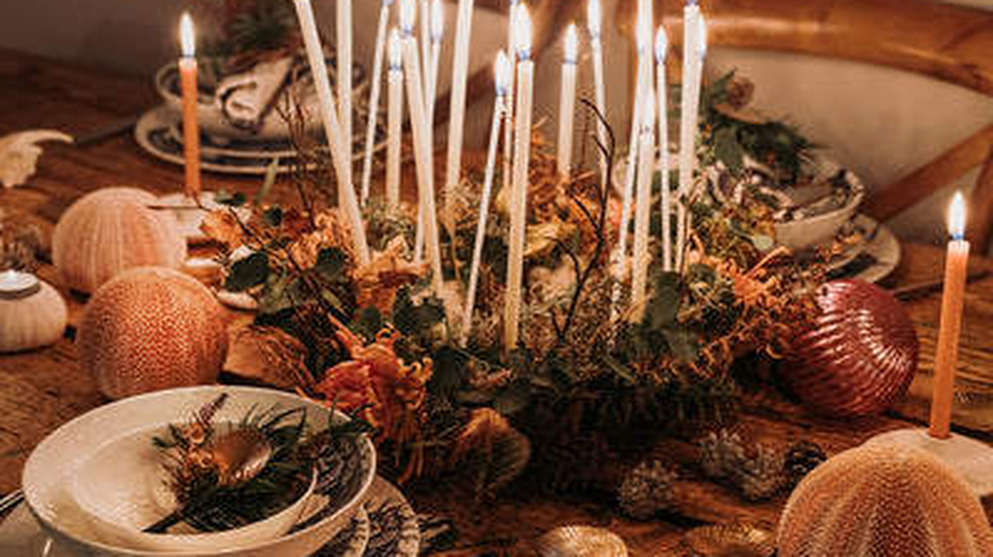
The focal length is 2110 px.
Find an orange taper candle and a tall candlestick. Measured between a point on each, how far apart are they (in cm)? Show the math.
Orange taper candle: at (949, 324), depth ≈ 143.8 cm
Tall candlestick: at (518, 177), depth ≈ 145.3 cm
Offset across the image ≈ 31.0 cm
Depth offset = 145.3 - 143.8 = 1.5 cm
Distance = √(offset across the image² + depth offset²) = √(31.0² + 1.5²) = 31.0 cm
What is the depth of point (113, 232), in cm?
179.1
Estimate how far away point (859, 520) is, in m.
1.334
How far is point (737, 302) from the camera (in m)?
1.557
